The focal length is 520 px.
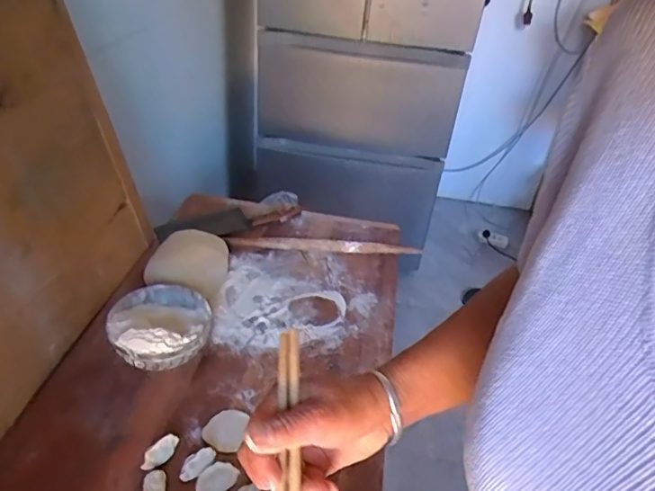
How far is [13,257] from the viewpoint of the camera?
710 millimetres

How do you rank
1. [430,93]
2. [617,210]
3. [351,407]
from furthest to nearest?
[430,93], [351,407], [617,210]

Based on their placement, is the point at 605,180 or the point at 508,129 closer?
the point at 605,180

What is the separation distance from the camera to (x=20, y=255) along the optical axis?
72.5 cm

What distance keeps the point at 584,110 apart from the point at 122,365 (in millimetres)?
705

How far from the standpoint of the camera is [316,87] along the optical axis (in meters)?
1.599

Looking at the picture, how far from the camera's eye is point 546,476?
22.7cm

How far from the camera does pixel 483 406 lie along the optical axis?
0.883 ft

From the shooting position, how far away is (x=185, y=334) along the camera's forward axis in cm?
73.1

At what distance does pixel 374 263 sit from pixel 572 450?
0.802 meters

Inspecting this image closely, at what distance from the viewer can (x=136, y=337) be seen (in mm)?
701

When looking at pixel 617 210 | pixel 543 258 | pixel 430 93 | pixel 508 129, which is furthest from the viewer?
pixel 508 129

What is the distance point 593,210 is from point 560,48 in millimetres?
2083

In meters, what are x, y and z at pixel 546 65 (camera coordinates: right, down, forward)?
(0.878, -0.723, 2.065)

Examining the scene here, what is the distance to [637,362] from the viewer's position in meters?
0.205

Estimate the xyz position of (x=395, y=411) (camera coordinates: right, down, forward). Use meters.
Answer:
(0.050, 0.121, 0.376)

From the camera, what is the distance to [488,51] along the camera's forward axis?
6.626ft

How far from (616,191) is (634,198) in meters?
0.010

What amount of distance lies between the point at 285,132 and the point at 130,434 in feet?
3.889

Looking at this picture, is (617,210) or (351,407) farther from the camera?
(351,407)

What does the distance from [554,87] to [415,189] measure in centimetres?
86.0

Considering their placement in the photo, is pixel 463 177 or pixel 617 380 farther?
pixel 463 177

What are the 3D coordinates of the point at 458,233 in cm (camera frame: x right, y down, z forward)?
(58.4, -5.4, 229.7)
